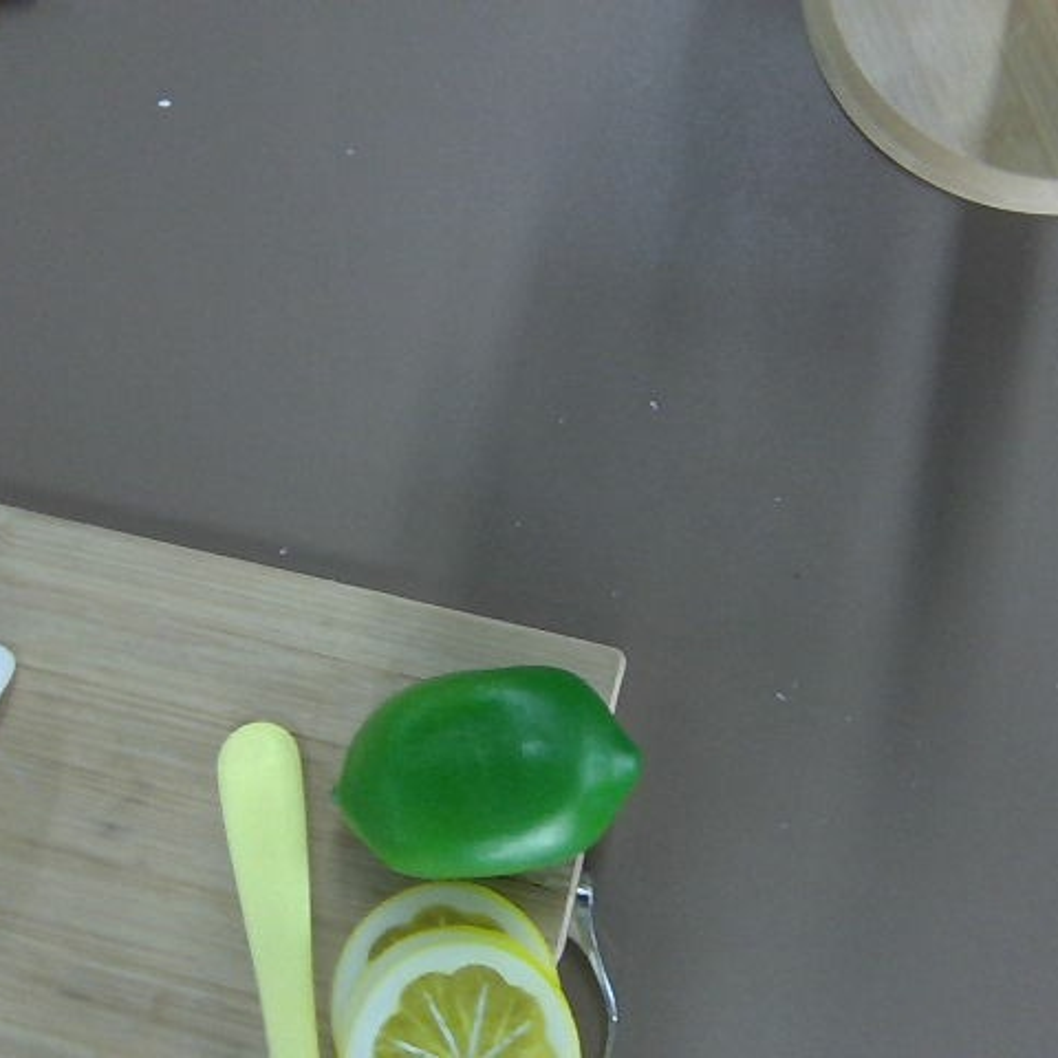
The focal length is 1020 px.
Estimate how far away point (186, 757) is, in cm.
27.7
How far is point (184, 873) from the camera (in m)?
0.273
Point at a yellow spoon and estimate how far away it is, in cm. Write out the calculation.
Position in the image: (258, 761)
Edges: (238, 894), (310, 888)
Span in pixels = √((310 − 238)² + (894 − 888)²) = 72 px
Actual span ≈ 1.8 cm
Depth = focal length × actual span ÷ span in pixels = 1020 × 1.8 ÷ 72 = 25.5 cm
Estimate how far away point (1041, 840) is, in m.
0.282
